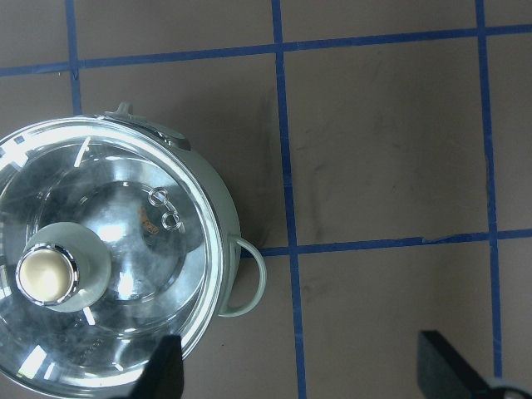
Along the gripper's pointing direction, how far is the fingertip plane from the lid at x=109, y=191?
0.214 meters
